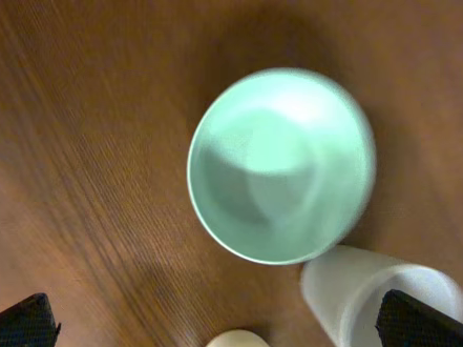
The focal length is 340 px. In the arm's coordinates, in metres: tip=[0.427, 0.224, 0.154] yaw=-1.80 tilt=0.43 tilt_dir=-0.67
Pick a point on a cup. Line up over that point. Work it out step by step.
Cup: pixel (349, 278)
Spot straight below the gripper: (177, 219)
Gap right in the picture ≈ 0.101 m
Gap up in the picture ≈ -0.028 m
Picture right, in the arm's axes = (cos(yaw), sin(yaw)) = (cos(-1.80), sin(-1.80)) = (-0.227, -0.974)
Picture up, in the arm's axes = (-sin(yaw), cos(yaw)) = (0.974, -0.227)
Move = gap right · picture right + gap up · picture up = 0.101 · (-0.227, -0.974) + (-0.028) · (0.974, -0.227) = (-0.050, -0.092) m
Target = tip + move = (0.427, 0.224) + (-0.050, -0.092) = (0.377, 0.132) m
Distance to move = √((-0.050)² + (-0.092)²) = 0.105 m
Lined up before the move (within 0.02 m)? 0.105 ≥ 0.02, so no
